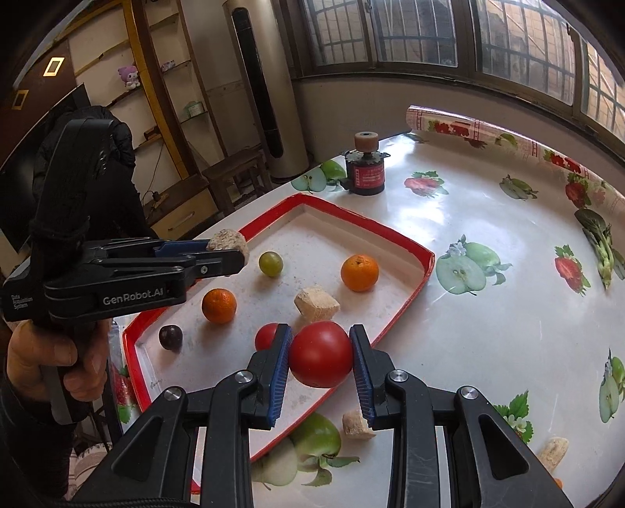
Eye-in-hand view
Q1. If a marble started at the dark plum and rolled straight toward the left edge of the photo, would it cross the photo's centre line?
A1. No

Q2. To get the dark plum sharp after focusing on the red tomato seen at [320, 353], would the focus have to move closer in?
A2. No

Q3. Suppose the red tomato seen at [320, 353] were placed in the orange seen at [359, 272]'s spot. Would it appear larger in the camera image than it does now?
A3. No

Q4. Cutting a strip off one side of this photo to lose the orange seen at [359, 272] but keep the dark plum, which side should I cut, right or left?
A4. Right

